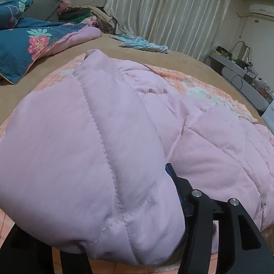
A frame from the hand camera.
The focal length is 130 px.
i need the depth for the light blue garment seen at [143, 43]
=> 913 millimetres.
I need to know: is the large pink quilted padded garment seen at [126, 127] nearer the camera than the spot at [220, 71] is? Reply YES or NO.
=> YES.
whats closer to the camera the spot at [142, 186] or the spot at [47, 72]
=> The spot at [142, 186].
